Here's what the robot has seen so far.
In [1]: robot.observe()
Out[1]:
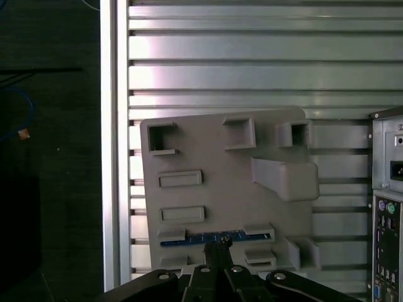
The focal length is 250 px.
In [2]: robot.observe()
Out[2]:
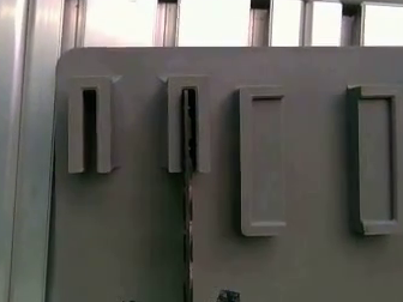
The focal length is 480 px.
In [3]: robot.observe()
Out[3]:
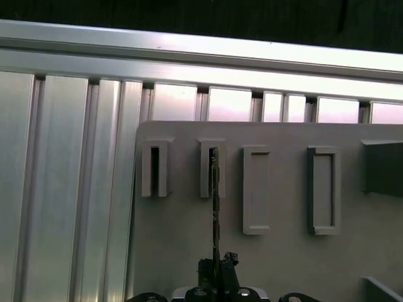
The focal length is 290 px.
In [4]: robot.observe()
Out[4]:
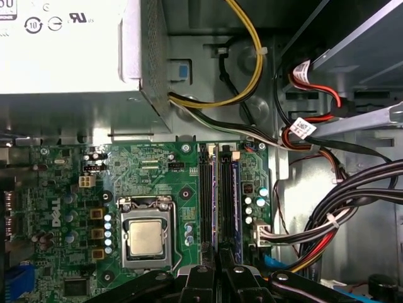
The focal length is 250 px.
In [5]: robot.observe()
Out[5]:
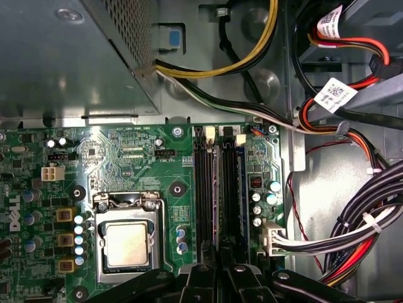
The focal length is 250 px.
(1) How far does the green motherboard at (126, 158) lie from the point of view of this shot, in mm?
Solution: 188 millimetres from the camera.
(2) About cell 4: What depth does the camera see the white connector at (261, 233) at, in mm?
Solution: Its depth is about 213 millimetres.
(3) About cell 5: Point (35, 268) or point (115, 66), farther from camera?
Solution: Point (35, 268).
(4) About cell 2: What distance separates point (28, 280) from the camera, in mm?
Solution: 197 millimetres or so.
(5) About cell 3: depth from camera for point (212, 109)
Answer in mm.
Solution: Depth: 208 millimetres.
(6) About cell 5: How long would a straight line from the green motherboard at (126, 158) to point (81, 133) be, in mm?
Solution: Around 39 millimetres, point to point.
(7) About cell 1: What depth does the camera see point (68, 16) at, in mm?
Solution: Roughly 1164 millimetres from the viewpoint.
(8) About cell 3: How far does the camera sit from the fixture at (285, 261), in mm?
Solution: Depth: 202 millimetres.
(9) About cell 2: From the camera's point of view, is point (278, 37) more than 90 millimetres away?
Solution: yes
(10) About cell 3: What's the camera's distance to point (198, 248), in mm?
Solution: It's 201 millimetres away.
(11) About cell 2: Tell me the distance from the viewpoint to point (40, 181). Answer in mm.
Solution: Depth: 195 millimetres.
